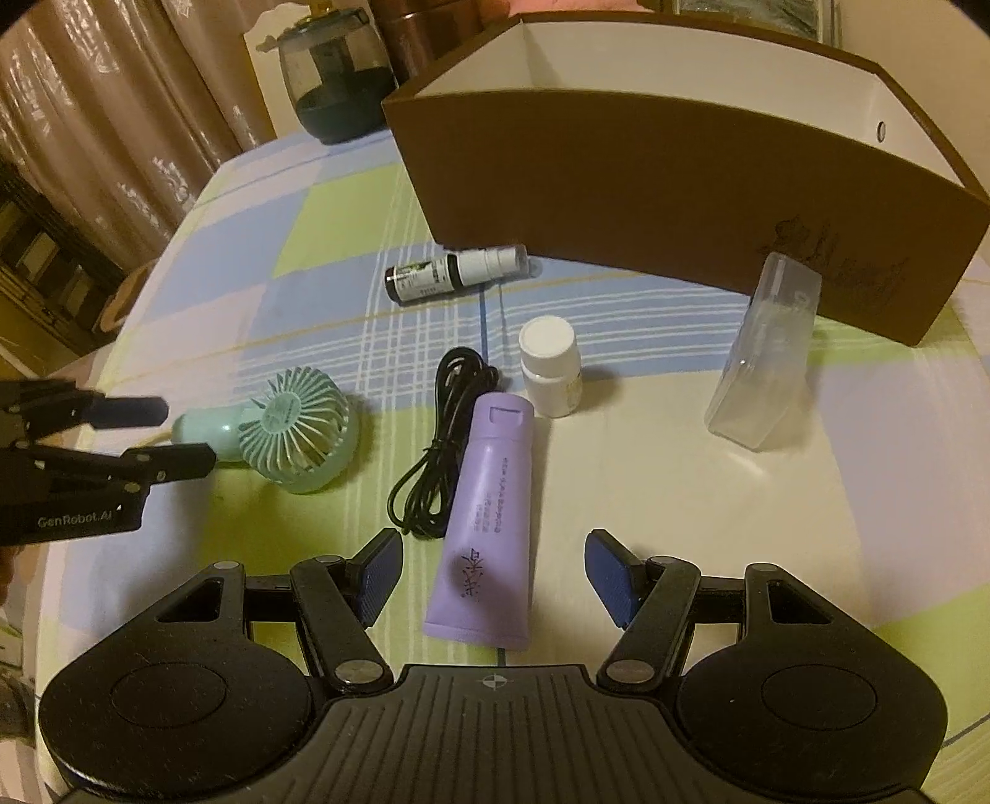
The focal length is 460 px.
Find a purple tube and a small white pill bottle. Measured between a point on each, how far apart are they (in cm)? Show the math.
Purple tube: pixel (479, 604), depth ≈ 18.3 cm
Small white pill bottle: pixel (548, 341), depth ≈ 19.1 cm
Offset across the image ≈ 11.3 cm
Depth offset = 19.1 - 18.3 = 0.8 cm
Straight-line distance = sqrt(offset across the image^2 + depth offset^2) = sqrt(11.3^2 + 0.8^2) = 11.3 cm
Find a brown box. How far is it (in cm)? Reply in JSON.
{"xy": [654, 143], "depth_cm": 17.9}
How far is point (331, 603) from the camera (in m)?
0.076
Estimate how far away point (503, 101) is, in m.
0.187
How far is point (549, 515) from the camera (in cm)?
20.3
